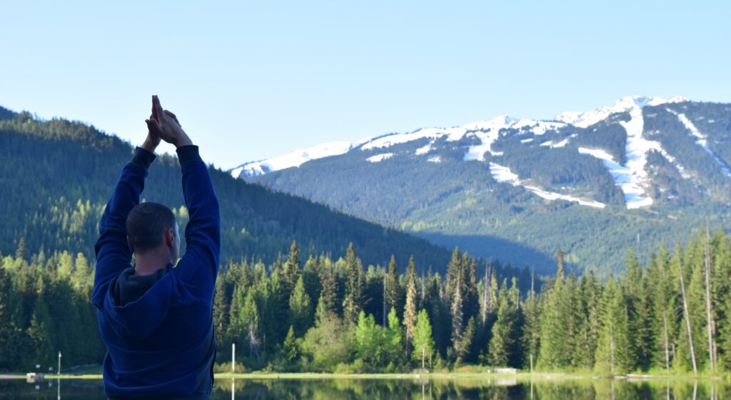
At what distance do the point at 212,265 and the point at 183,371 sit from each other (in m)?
0.57

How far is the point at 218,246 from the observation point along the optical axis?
6.14 m

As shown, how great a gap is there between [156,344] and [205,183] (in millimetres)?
910

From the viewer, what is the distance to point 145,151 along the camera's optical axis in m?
6.56

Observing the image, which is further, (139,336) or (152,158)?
(152,158)

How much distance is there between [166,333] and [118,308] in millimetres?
269

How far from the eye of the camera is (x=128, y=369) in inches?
233

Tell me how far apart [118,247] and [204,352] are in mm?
842

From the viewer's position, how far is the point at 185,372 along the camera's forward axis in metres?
5.83

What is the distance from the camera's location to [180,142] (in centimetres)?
620

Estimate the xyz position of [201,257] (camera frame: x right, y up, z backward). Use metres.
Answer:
(-0.85, -0.30, -5.87)

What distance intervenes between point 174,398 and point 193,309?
0.49 meters

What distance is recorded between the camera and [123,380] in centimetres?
591

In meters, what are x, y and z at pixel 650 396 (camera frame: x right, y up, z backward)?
(18.87, -13.01, -75.06)

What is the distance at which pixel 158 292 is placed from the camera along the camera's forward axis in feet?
18.4

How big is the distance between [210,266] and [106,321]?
60 centimetres

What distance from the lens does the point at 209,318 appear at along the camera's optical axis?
587 centimetres

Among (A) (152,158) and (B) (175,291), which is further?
(A) (152,158)

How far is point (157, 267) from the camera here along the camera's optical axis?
589 cm

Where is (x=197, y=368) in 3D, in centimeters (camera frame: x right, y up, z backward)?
(-87, -87, -587)
